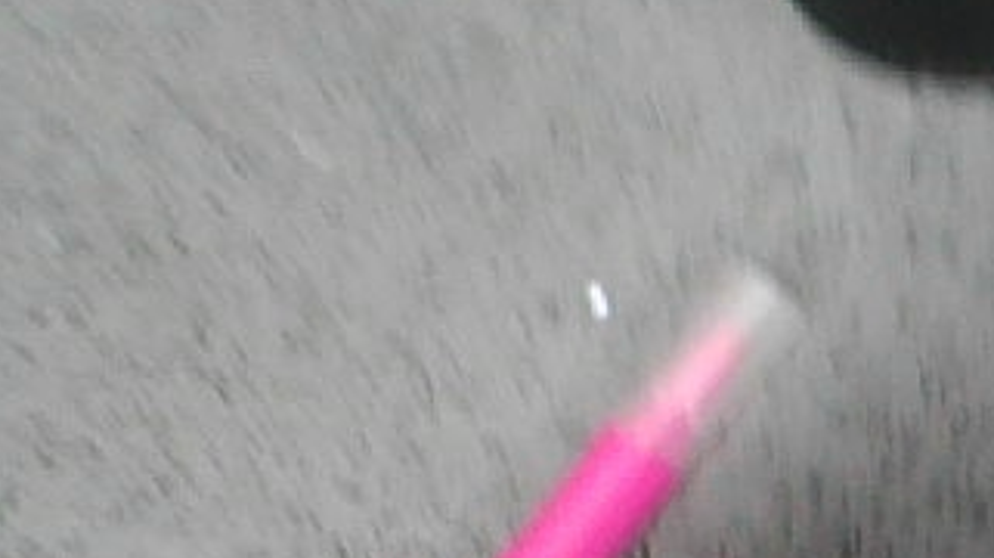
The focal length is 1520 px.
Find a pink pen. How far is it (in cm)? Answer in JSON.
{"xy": [627, 478], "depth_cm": 24.3}
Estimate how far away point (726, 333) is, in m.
0.257
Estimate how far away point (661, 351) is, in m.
0.259
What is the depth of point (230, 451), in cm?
27.5
